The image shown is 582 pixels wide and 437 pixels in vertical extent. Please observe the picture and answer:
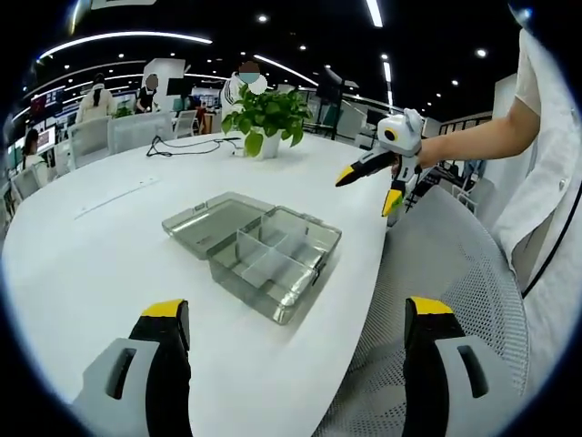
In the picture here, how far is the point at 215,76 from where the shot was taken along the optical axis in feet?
13.457

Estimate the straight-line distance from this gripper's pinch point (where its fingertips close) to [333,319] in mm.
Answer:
115

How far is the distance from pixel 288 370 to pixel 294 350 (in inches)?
0.92

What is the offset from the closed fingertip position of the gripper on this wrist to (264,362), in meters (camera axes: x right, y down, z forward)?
(-0.034, 0.083, 0.030)

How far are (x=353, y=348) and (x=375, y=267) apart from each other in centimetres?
15.6

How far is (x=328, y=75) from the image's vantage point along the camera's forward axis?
162.8 cm

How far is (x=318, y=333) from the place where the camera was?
184mm

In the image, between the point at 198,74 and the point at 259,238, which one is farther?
the point at 198,74

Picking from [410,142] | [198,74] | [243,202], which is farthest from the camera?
[198,74]

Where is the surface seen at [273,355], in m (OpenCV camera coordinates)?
(-0.022, 0.137, 0.154)

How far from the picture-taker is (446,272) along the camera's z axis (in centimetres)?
18.3

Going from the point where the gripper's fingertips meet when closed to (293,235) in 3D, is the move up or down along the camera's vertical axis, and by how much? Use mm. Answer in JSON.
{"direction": "up", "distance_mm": 28}

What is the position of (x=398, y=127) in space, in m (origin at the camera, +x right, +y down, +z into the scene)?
(0.174, -0.150, 0.263)

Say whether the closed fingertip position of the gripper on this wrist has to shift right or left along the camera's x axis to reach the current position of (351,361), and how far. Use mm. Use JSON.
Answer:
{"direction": "right", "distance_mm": 62}

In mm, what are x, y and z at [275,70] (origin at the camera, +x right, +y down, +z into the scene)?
(-559, -4254, 4355)

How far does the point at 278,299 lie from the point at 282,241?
0.108 metres

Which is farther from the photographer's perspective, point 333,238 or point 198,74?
point 198,74

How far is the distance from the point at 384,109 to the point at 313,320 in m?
6.195

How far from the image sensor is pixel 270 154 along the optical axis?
0.739 metres

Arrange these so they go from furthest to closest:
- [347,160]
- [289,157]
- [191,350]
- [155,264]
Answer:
1. [347,160]
2. [289,157]
3. [155,264]
4. [191,350]

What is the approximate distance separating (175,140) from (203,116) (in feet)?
12.317

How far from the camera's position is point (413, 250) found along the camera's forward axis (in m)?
0.274

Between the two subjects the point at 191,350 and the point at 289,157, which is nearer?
the point at 191,350

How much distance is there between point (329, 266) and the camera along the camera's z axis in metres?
0.284

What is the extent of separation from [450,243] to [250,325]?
0.936 feet

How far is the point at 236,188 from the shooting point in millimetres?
460

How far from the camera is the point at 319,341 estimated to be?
175 mm
